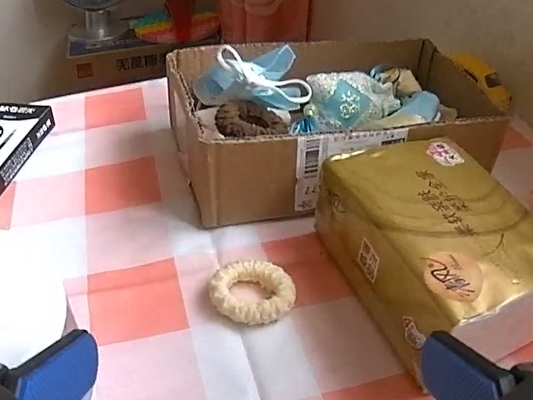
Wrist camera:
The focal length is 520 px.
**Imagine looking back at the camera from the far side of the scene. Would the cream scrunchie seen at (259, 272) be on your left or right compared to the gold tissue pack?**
Right

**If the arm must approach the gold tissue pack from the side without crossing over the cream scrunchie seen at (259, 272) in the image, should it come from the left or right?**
Right

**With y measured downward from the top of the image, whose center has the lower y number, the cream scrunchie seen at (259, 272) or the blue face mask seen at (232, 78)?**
The blue face mask

